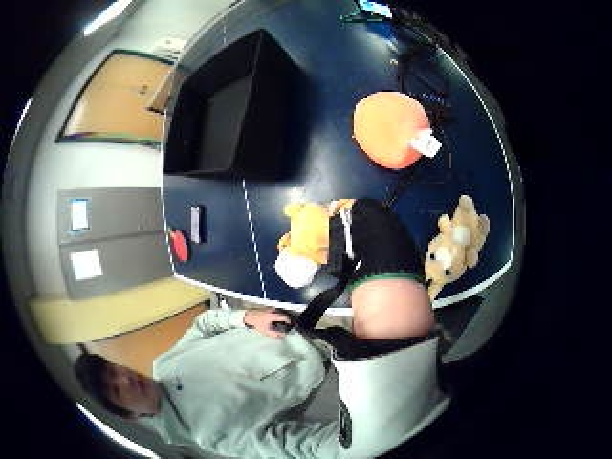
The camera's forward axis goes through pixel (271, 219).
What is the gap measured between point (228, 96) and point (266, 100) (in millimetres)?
281

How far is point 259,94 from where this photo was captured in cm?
21.9

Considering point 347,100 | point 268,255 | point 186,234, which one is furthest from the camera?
point 186,234

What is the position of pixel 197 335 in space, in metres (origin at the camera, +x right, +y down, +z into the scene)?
(-0.292, 0.463, 0.450)

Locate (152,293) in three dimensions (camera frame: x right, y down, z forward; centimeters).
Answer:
(-107.7, 67.1, 100.7)

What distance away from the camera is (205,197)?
1.645ft

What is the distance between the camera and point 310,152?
0.288m

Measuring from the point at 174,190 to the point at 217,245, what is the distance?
0.411 meters

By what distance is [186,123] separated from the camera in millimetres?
439

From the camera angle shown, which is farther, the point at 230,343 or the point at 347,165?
the point at 230,343

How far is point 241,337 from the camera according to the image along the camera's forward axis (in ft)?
1.347

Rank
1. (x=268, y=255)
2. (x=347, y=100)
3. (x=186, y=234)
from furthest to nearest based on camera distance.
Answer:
(x=186, y=234) → (x=268, y=255) → (x=347, y=100)

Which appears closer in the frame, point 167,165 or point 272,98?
point 272,98

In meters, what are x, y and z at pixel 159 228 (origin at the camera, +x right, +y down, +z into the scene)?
(-1.021, 0.084, 1.149)

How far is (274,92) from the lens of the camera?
0.806ft

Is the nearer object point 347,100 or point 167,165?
point 347,100

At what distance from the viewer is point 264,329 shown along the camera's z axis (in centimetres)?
40.4

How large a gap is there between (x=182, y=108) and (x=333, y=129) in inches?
20.65

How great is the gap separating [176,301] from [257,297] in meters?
1.286

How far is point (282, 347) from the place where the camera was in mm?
373

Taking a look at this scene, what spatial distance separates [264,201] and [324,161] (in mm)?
166

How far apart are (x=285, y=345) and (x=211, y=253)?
41.0 cm

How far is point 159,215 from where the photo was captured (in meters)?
1.159
